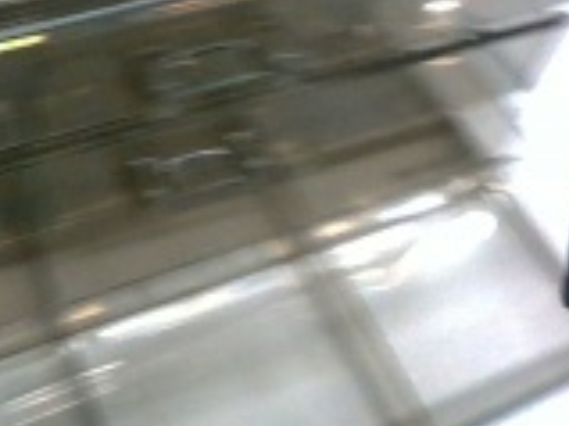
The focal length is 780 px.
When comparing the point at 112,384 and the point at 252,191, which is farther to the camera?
the point at 252,191

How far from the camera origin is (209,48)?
16.3 centimetres

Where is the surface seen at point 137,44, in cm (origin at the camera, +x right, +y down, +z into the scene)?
(-2.9, -3.4, 15.1)

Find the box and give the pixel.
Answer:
(55, 84)

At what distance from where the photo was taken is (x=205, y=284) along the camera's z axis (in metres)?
0.226

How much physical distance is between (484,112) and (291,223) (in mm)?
89

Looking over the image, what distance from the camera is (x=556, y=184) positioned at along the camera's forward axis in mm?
271

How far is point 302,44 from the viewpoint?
0.584 feet

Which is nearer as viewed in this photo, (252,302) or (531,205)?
(252,302)

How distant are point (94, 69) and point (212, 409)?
3.90 inches

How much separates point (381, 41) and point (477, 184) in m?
0.089

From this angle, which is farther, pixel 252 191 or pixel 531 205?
pixel 531 205

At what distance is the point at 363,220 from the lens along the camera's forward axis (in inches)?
9.79

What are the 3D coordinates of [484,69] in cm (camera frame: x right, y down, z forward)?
(5.6, -4.1, 22.5)

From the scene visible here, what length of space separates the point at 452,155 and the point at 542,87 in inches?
2.14

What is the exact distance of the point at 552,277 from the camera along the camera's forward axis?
250 mm

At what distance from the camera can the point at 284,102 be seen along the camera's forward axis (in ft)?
0.635

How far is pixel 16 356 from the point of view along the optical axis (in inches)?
7.99
